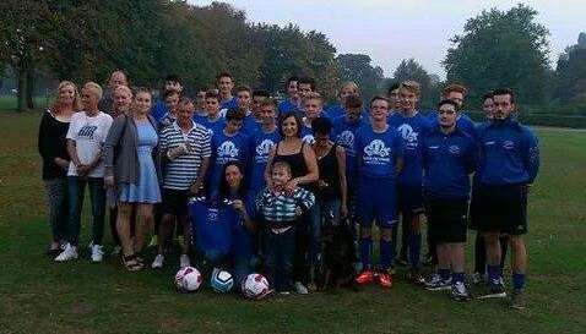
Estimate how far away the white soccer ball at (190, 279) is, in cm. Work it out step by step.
Edges: (174, 279), (202, 279)
Actual span ≈ 27.6 cm
Apparent span = 202 − 174 = 28 px
Focal length ≈ 690 px
Depth = focal length × actual span / apparent span = 690 × 27.6 / 28 = 680.1 cm
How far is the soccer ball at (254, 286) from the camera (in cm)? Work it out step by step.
Edges: (241, 286), (270, 286)
Actual span ≈ 28.0 cm
Apparent span = 270 − 241 = 29 px
Depth = focal length × actual span / apparent span = 690 × 28.0 / 29 = 666.2 cm
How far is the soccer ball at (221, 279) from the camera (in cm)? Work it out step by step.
Edges: (222, 269), (222, 293)
Actual span ≈ 23.7 cm
Apparent span = 293 − 269 = 24 px
Depth = focal length × actual span / apparent span = 690 × 23.7 / 24 = 681.4 cm
